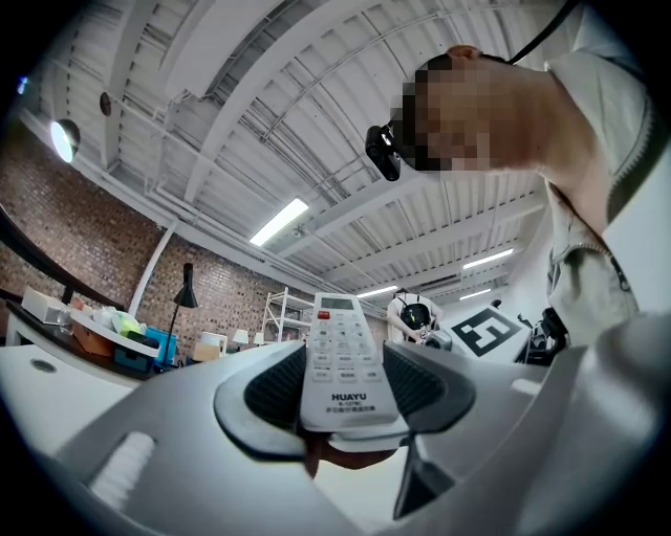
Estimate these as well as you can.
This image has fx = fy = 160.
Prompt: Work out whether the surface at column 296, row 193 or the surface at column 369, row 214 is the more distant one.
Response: surface at column 369, row 214

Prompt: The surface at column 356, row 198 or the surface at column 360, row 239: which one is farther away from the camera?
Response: surface at column 360, row 239

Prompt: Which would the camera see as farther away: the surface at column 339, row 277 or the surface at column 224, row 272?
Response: surface at column 339, row 277

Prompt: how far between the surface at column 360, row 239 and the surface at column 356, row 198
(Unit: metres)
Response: 1.09

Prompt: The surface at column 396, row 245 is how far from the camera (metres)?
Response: 3.31

